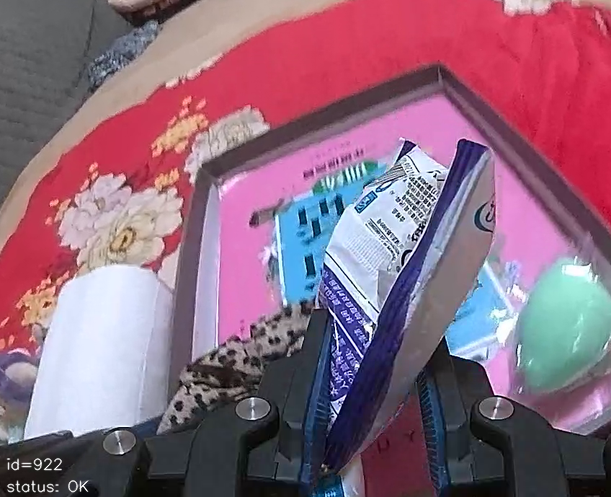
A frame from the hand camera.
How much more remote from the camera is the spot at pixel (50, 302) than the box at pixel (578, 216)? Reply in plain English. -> Just about 23.9 centimetres.
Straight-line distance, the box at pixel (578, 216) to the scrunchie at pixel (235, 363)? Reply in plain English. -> Roughly 17.6 centimetres in a straight line.
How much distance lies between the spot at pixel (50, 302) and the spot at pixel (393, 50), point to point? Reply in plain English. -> Looks like 47.5 centimetres.
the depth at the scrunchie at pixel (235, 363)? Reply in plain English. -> The depth is 18.7 centimetres.
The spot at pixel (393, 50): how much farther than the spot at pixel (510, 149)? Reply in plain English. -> 20.4 centimetres more distance.
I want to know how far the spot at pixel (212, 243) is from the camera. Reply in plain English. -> Roughly 33.5 centimetres from the viewpoint.
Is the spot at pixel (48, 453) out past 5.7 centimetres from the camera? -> yes
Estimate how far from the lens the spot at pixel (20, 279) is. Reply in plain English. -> Looks like 50.2 centimetres.
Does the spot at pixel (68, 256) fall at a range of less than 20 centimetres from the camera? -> no
